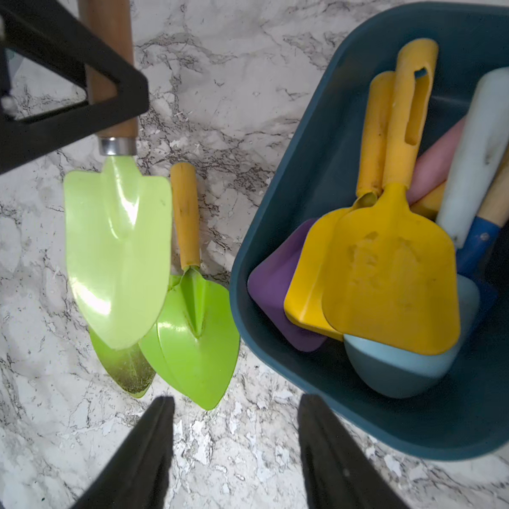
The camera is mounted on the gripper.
Which direction, right or left, should a viewer glance to move from the pink handle seen at (434, 161) over to the purple blade seen at (270, 278) in this picture?
left
Suppose a calibration error shifted a marker from the purple blade seen at (270, 278) to the pink handle seen at (434, 161). In which direction is the shift, left or right?
right
Which image half, left or right, should the arm drop a lid in so it is on the other side from the part of the dark teal storage box seen at (454, 423)?
left
Is the dark teal storage box seen at (454, 423) less or more of a hazard to an arm working on the right side of the view than to one on the left?
more
